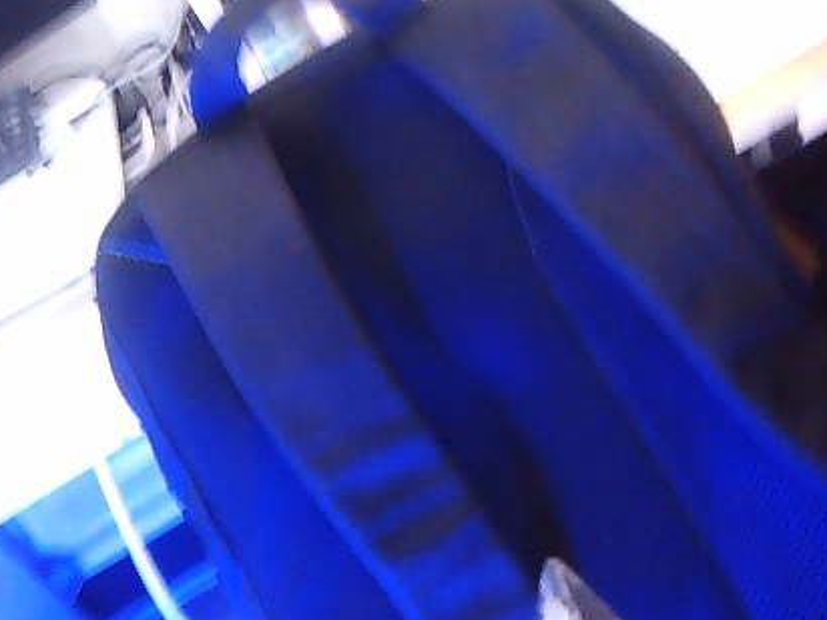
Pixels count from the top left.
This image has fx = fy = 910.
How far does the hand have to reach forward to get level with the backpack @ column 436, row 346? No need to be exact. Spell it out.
twenty-six centimetres

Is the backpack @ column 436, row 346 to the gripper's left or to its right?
right

